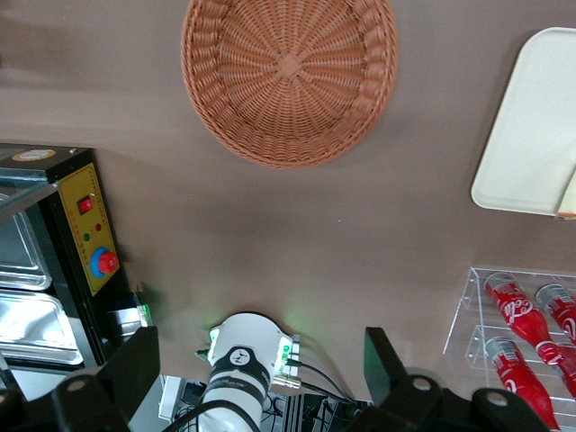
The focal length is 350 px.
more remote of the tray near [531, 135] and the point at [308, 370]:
point at [308, 370]
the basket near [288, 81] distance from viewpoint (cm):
52
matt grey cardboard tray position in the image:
No matt grey cardboard tray in this image.
